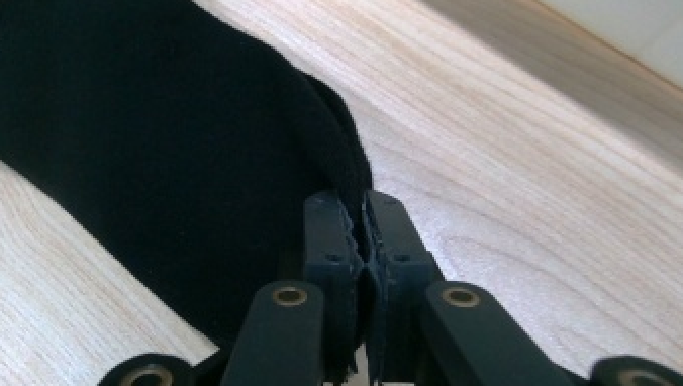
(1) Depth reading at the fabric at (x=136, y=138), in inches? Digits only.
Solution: 5
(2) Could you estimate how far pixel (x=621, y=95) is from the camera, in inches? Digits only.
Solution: 6
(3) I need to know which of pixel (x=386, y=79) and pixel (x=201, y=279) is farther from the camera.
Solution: pixel (x=386, y=79)
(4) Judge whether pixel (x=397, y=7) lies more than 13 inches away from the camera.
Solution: No.
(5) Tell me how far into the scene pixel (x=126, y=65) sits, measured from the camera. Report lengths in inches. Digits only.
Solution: 6
